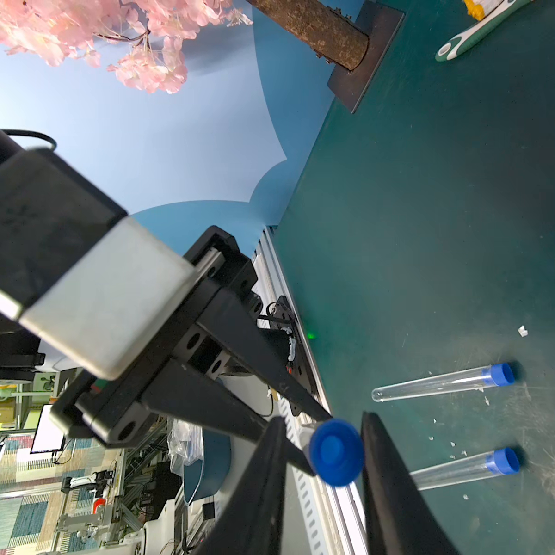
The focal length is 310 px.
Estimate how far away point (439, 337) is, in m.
0.310
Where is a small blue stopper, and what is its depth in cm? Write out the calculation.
Position in the image: (336, 444)
Edges: (312, 465), (361, 440)
Size in pixels = sqrt((361 - 312)^2 + (465 - 440)^2) = 55 px
Physical size ≈ 1.5 cm
Depth = focal length * physical size / size in pixels = 310 * 1.5 / 55 = 8.5 cm
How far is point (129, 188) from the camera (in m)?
0.606
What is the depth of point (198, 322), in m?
0.132
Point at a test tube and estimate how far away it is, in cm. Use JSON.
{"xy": [488, 376], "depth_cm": 26.1}
